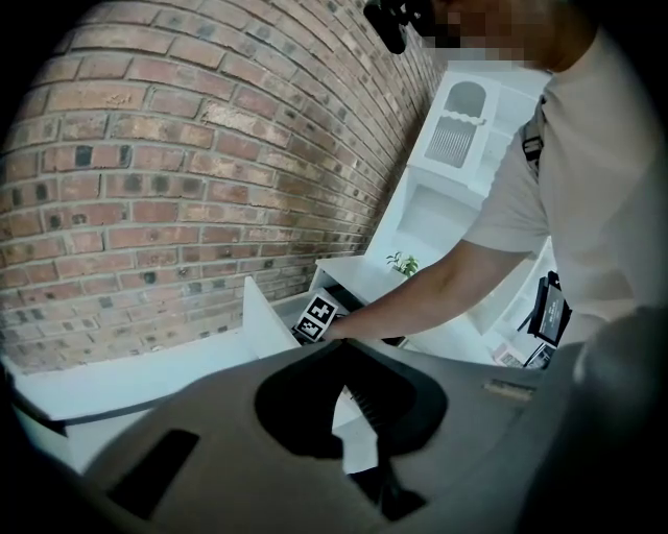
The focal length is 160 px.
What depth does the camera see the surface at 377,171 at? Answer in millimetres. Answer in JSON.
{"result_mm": 728}
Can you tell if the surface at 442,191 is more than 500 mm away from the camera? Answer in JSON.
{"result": true}
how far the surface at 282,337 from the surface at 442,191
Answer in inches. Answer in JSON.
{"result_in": 38.7}
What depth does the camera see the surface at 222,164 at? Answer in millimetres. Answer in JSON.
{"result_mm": 290}
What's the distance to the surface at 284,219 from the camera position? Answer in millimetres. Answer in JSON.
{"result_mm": 519}
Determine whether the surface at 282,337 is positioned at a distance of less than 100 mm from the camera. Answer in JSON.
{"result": false}
